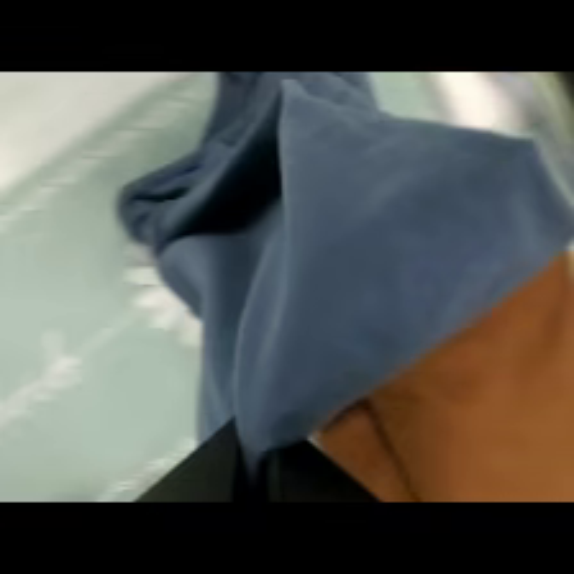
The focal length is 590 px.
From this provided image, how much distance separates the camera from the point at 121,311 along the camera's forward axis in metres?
0.466

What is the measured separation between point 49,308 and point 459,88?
0.345 metres

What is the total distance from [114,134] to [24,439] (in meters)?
0.261

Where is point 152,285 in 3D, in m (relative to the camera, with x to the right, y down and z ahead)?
(-0.075, -0.026, 0.458)

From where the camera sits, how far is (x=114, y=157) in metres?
0.440

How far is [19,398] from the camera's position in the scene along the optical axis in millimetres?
486

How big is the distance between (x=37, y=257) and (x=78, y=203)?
5.5 cm

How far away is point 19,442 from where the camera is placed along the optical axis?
1.623 feet

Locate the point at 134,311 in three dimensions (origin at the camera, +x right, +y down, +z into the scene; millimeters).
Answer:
(-91, -6, 465)

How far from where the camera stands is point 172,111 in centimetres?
42.8

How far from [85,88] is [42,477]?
317 mm

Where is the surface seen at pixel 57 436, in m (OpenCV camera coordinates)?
(-0.160, 0.099, 0.491)

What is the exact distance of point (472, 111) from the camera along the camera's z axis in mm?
401

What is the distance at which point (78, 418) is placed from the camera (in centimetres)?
48.6

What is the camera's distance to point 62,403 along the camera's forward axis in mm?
485

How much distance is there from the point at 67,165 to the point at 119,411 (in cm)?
19.8

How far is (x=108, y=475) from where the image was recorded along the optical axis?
1.611 feet

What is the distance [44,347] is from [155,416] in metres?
0.106
